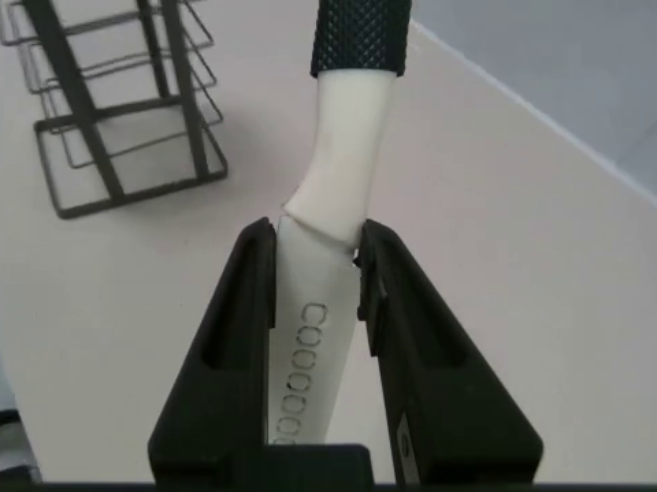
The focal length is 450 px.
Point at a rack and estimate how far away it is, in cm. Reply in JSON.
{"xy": [84, 120], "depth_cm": 30.3}
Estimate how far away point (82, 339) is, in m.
0.291
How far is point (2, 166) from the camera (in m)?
0.364
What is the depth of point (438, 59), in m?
0.469
